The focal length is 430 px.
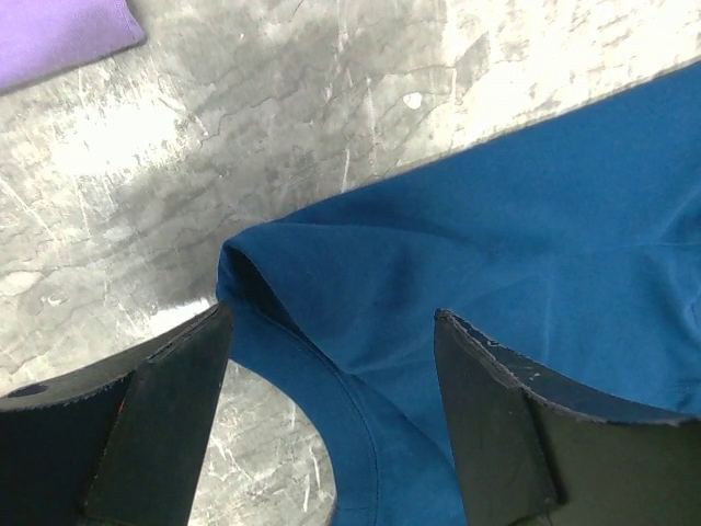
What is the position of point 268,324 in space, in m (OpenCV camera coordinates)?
(-0.033, 0.024, 0.178)

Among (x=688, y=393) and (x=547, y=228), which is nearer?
(x=547, y=228)

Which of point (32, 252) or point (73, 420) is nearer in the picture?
point (73, 420)

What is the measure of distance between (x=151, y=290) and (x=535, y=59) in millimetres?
188

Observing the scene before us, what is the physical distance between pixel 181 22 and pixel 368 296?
11.9cm

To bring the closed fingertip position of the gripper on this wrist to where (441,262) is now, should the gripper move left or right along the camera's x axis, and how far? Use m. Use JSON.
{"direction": "right", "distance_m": 0.047}

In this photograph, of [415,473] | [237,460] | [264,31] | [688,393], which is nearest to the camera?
[264,31]

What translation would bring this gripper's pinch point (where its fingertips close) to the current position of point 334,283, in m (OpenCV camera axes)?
(0.000, -0.011, 0.016)

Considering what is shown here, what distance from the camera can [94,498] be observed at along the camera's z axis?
7.3 centimetres

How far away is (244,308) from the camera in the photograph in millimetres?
171

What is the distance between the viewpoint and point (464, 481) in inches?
4.30

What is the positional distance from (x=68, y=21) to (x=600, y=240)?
0.239 meters

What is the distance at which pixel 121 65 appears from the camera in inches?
5.64

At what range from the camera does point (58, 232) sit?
15.4 centimetres

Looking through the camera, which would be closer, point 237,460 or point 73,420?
point 73,420

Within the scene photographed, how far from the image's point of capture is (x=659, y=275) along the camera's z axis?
0.237 metres

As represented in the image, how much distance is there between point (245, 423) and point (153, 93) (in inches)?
5.72

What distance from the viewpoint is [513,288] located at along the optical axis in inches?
8.40

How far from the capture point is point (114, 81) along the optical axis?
0.144 m

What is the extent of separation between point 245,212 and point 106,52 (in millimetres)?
69

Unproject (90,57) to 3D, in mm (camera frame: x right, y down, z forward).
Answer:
(-82, -66, 134)

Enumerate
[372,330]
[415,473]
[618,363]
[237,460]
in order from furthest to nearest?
[618,363]
[415,473]
[237,460]
[372,330]

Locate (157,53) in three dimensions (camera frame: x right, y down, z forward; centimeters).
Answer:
(-6.6, -7.3, 14.5)

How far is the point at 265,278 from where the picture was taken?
15.3cm

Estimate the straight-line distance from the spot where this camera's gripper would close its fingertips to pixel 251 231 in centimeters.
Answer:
4.2

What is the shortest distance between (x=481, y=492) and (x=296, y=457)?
5.48 inches

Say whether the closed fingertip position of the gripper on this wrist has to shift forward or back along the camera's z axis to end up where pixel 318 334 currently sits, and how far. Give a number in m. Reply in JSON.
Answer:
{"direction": "forward", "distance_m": 0.022}
